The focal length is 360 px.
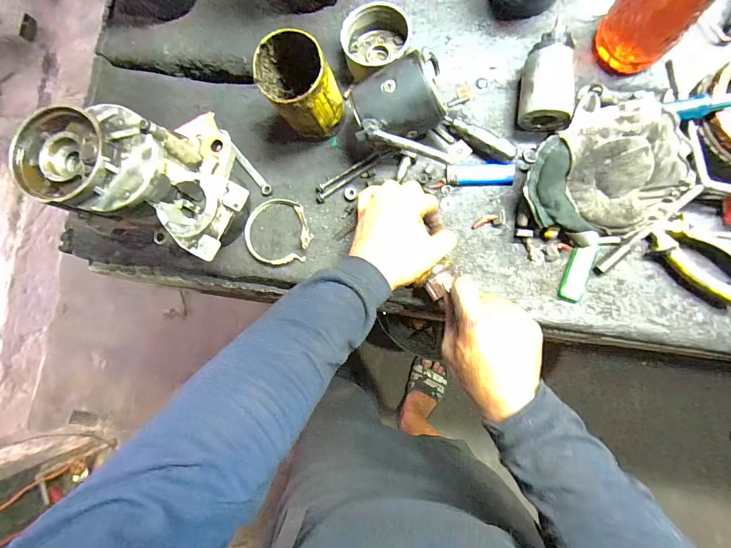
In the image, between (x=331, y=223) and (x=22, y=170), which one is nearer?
(x=22, y=170)

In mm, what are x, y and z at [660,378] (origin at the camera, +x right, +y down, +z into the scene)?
(836, 297, 1032)

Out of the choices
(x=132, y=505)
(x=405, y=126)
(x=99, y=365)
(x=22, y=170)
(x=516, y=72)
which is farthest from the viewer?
(x=99, y=365)

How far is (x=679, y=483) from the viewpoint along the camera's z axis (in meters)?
0.984

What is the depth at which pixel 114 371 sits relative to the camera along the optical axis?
120.5 cm

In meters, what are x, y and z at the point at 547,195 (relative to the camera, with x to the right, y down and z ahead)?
(0.197, -0.085, 0.393)

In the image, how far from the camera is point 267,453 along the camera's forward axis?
10.09 inches

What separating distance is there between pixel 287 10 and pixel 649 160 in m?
0.468

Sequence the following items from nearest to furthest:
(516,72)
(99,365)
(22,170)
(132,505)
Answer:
(132,505) → (22,170) → (516,72) → (99,365)

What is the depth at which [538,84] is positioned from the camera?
1.301 ft

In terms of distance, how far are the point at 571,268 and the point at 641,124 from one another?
0.511ft

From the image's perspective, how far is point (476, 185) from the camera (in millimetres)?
440

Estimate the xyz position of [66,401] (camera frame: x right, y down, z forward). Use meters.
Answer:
(-0.969, 0.414, 1.179)

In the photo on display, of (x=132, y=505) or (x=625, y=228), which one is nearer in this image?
(x=132, y=505)

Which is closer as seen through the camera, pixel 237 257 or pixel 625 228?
pixel 625 228

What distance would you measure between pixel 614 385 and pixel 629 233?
0.889 meters

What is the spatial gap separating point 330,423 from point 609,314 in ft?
1.394

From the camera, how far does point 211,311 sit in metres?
1.266

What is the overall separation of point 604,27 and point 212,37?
0.487 meters

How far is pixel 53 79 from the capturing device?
5.323ft

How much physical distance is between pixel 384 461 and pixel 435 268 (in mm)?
299

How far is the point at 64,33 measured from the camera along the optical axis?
1624 mm

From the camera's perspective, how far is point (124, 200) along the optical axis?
297 millimetres
